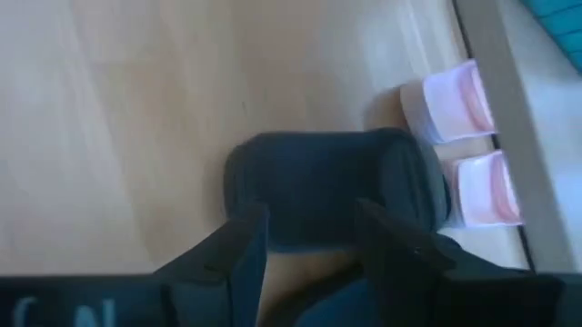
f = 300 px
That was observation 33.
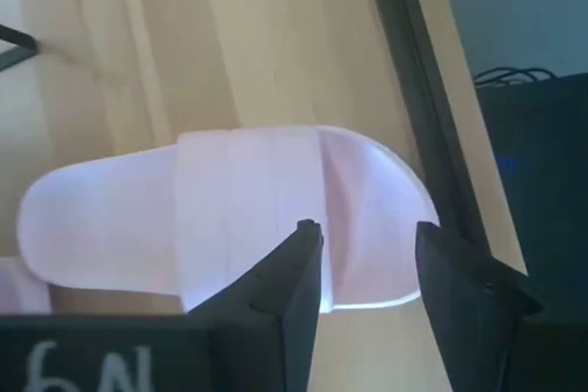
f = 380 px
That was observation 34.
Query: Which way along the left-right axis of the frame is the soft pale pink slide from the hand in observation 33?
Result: right
